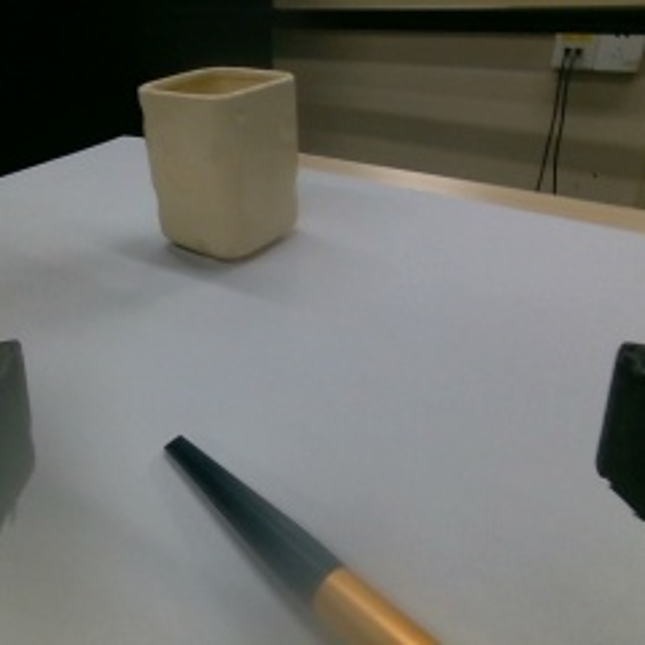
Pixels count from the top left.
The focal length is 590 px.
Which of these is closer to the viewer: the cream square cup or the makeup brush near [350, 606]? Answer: The makeup brush
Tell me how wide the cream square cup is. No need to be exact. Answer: 96 mm
